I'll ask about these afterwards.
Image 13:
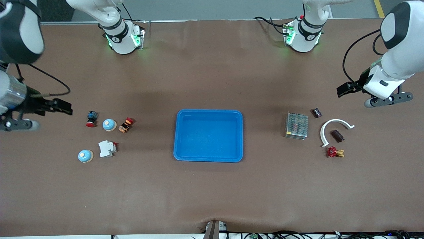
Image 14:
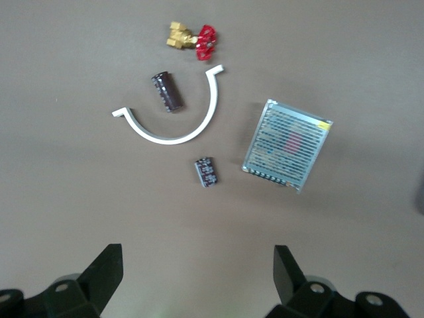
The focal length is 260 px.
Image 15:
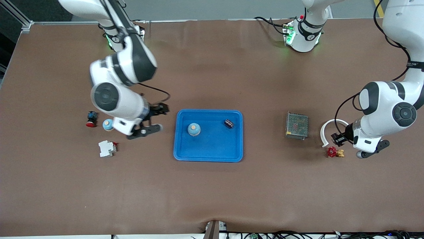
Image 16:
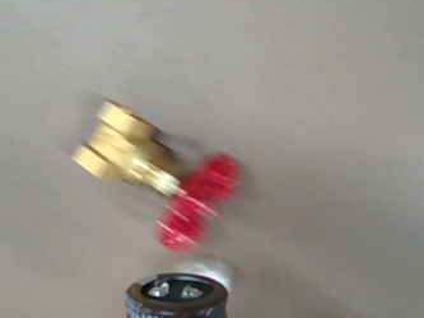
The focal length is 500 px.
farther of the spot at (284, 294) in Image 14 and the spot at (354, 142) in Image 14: The spot at (354, 142) in Image 14.
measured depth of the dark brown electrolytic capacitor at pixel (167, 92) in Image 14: 0.41 m.
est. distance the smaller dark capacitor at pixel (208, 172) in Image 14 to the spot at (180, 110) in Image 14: 0.12 m.
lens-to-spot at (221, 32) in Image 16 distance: 0.25 m.
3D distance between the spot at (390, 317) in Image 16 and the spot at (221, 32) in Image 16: 0.18 m.
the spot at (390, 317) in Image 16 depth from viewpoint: 0.26 m.
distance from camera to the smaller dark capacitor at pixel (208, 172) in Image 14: 0.44 m.
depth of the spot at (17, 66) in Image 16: 0.26 m.
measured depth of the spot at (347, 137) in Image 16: 0.26 m.
